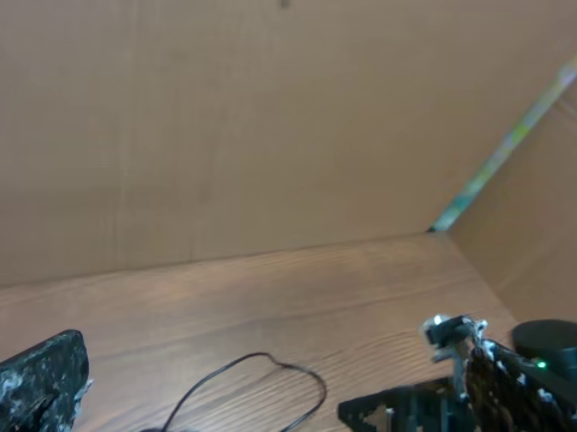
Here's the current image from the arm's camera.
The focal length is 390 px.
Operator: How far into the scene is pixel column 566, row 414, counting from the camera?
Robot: about 6.5 cm
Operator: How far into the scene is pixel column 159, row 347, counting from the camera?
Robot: about 66.2 cm
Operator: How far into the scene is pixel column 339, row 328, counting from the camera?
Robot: about 79.7 cm
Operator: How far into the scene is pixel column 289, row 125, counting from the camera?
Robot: about 65.1 cm
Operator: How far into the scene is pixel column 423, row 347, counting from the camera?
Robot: about 82.5 cm
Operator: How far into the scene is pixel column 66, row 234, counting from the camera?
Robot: about 63.5 cm
